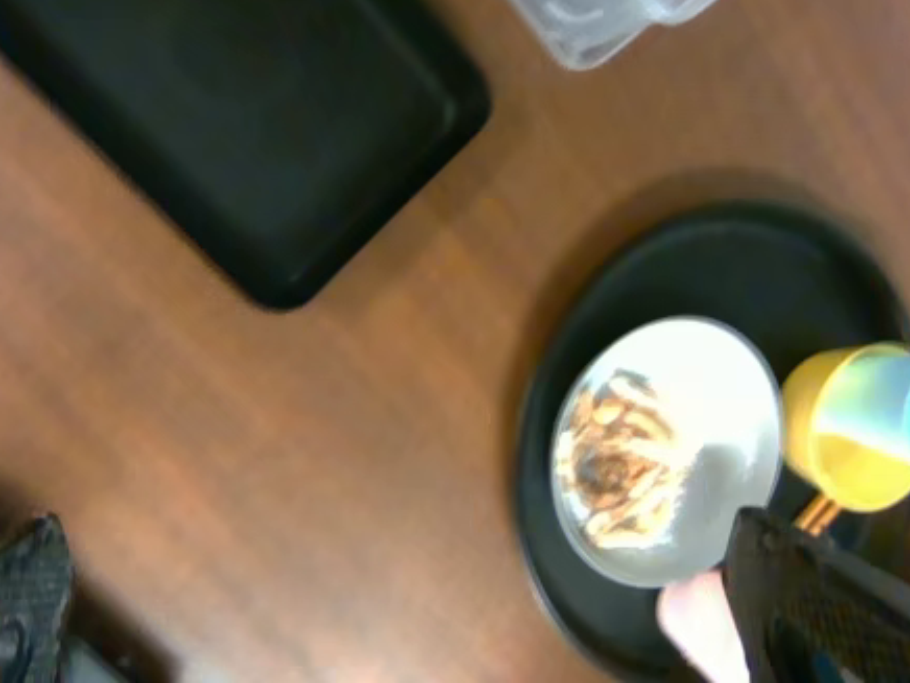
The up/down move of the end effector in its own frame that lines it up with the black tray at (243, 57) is 32 millimeters up.
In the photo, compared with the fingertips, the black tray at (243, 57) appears higher.
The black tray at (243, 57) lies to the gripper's left.
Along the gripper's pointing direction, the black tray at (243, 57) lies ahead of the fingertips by 335 millimeters.
